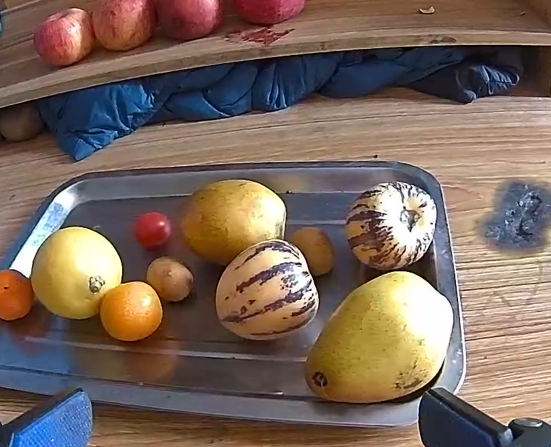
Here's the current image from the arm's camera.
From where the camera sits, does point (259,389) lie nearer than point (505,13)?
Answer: Yes
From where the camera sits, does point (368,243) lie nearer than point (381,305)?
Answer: No
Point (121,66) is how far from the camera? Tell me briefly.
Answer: That's 450 mm.
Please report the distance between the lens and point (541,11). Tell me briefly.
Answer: The depth is 423 mm.
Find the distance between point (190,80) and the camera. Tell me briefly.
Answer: Close to 460 mm.
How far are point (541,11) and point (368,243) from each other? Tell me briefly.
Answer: It comes to 343 mm.
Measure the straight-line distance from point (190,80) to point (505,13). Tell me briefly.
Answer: Around 319 mm, point to point.
